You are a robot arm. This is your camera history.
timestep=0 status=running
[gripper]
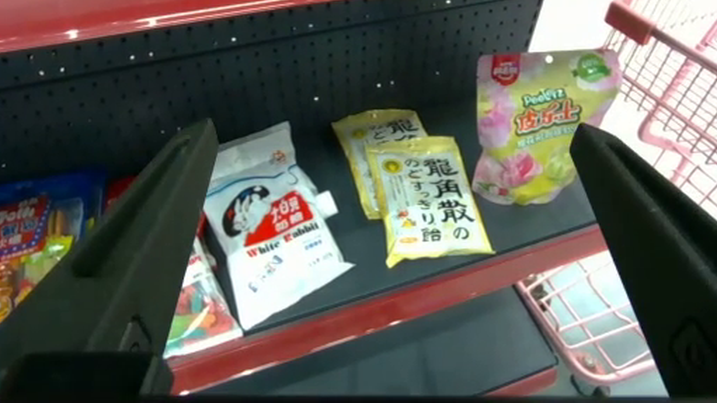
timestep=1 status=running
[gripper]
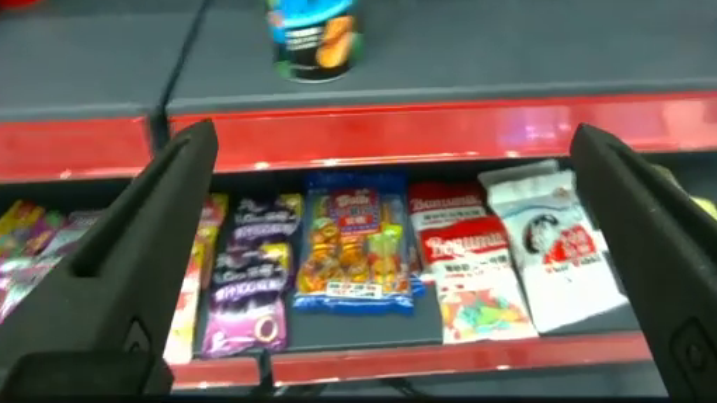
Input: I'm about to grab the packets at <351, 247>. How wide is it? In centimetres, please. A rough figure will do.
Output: 16cm
